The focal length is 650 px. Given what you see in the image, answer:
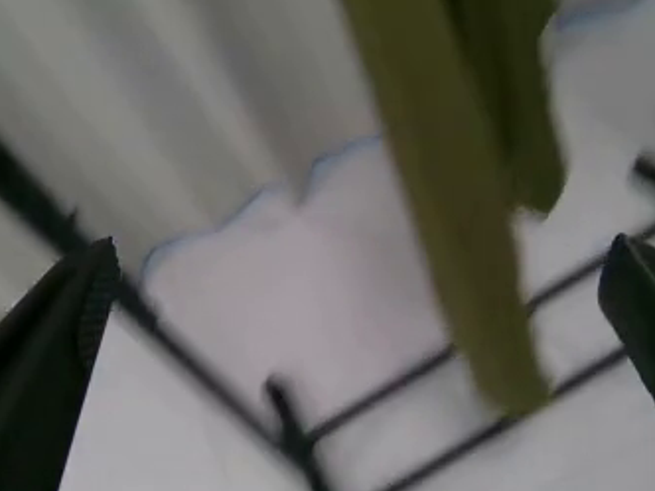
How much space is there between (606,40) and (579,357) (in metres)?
0.739

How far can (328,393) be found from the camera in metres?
1.022

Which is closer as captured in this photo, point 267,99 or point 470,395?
point 470,395

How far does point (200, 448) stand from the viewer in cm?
103.1

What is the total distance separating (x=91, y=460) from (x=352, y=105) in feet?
2.722

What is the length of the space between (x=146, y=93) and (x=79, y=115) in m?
0.125

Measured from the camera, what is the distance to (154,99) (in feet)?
3.790

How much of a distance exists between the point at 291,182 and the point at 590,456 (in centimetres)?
74.2

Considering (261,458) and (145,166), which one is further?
(145,166)

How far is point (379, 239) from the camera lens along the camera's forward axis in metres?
1.193

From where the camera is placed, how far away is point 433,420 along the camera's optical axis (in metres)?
0.931

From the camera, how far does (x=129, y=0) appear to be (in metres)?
1.044

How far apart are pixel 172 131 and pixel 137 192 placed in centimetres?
15.7

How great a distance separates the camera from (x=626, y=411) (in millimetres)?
854

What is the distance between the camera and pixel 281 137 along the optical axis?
1.259 metres

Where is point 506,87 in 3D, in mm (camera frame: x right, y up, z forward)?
(140, 125, 520)

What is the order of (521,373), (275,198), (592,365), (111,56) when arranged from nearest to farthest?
(521,373), (592,365), (111,56), (275,198)

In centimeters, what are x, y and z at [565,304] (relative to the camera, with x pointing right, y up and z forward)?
(35.6, -9.0, 97.5)

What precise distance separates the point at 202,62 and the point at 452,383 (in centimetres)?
68.0

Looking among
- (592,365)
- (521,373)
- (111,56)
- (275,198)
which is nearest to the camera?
(521,373)

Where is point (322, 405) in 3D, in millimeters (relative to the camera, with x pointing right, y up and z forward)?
(-10, -256, 1013)

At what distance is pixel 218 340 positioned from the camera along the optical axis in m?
1.175

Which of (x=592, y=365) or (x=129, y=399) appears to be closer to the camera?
(x=592, y=365)
